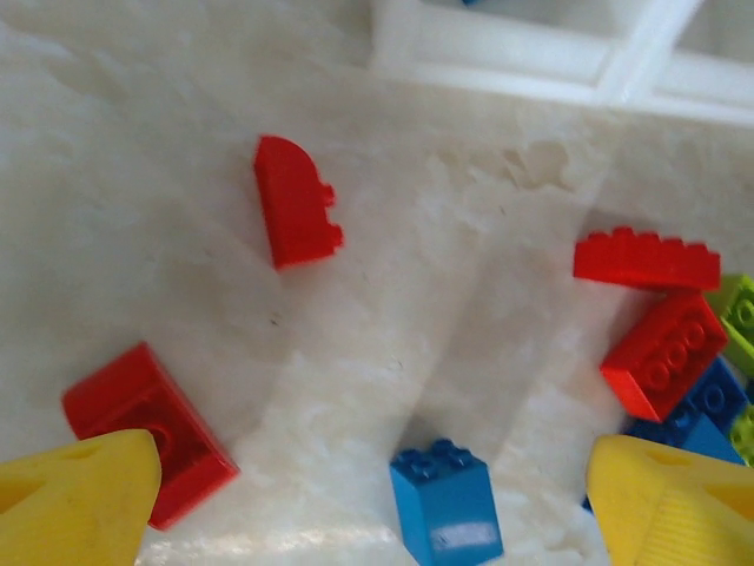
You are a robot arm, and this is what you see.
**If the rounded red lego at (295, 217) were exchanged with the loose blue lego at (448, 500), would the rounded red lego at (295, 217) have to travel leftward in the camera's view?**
No.

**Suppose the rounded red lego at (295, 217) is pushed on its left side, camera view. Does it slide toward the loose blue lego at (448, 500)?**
Yes.

